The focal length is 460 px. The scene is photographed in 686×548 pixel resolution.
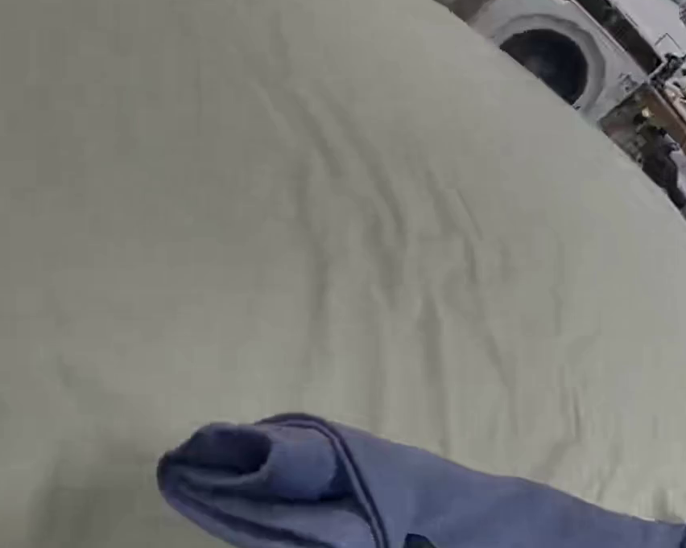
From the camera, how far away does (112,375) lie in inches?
7.68

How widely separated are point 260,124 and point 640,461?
1.636ft

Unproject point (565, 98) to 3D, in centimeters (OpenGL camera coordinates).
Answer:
(78.8, 66.1, -147.5)

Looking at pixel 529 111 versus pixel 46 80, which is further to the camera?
pixel 529 111

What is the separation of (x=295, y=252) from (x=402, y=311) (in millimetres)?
86

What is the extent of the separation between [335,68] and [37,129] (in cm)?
30.2

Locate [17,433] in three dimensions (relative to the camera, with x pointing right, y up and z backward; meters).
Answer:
(-0.142, -0.063, -0.158)

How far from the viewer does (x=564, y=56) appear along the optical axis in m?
1.35

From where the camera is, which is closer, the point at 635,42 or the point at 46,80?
the point at 46,80

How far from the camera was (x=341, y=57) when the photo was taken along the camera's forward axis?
47.3 centimetres

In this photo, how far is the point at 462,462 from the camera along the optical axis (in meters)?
0.28

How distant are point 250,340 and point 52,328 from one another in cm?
10.4

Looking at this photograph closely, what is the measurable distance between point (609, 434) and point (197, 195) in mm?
427

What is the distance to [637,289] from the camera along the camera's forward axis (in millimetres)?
615

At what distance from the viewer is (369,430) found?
254 mm

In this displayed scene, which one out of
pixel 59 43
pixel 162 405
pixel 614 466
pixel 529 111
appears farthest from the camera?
pixel 529 111

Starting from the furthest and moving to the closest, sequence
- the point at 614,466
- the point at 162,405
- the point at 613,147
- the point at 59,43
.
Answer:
the point at 613,147 → the point at 614,466 → the point at 59,43 → the point at 162,405

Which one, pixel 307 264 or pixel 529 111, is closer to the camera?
pixel 307 264

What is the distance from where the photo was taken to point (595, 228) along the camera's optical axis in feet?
2.06

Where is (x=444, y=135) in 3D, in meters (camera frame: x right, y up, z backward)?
(0.112, 0.159, -0.500)

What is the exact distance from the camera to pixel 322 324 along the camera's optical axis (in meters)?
0.28

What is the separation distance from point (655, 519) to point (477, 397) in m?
0.29

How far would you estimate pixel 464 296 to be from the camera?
14.44 inches
